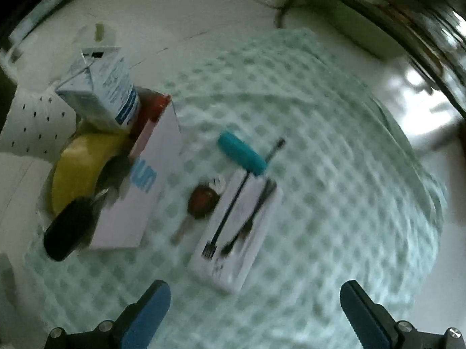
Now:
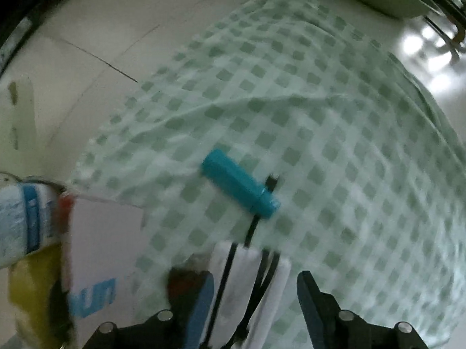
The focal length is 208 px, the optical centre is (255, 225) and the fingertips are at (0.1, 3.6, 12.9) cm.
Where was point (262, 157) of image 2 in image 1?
[269, 128]
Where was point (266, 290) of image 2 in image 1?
[265, 205]
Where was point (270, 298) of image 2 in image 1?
[267, 212]
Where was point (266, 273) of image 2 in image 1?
[266, 193]
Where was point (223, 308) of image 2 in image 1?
[234, 213]
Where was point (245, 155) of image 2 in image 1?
[259, 125]
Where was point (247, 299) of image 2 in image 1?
[251, 210]
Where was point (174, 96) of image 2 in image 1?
[217, 81]
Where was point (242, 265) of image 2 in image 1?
[252, 185]
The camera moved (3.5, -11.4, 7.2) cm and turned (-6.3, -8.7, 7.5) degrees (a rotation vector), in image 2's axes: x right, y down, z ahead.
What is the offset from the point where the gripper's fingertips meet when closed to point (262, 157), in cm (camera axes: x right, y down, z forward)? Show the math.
Same point in image 1: (269, 128)
Lens distortion: too large to triangulate
Estimated depth ≈ 18.7 cm
Right of the camera ≈ 0.6 cm
Down from the camera ≈ -6.3 cm
Offset = (right, down, depth) - fingertips = (0.6, -6.3, 18.7) - (0.1, 3.6, 12.9) = (0.5, -9.9, 5.8) cm
If I closed now, would that point be between the fingertips? no
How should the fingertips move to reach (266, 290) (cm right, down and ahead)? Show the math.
Same point in image 1: (265, 205)
Lens distortion: small
Corrected for the turn = (265, 205) rotated by (6.3, 8.7, -7.5) degrees = (293, 178)
Parallax in y = 178 - 290 = -112 px
Pixels from centre = 178 - 225 = -47 px
Depth = (focal length * move down - pixels from centre * move ahead) / parallax = (208 * (-11.4) - (-47) * 7.2) / (-112) = (-2371.2 - (-338.4)) / (-112) = -2032.8 / (-112) = 18.1 cm
Right of the camera ≈ 1.0 cm
Down from the camera ≈ 5.9 cm
Offset = (right, down, depth) - fingertips = (1.0, 5.9, 18.1) - (0.1, 3.6, 12.9) = (0.9, 2.3, 5.2) cm
If I closed now, would that point be between the fingertips? no
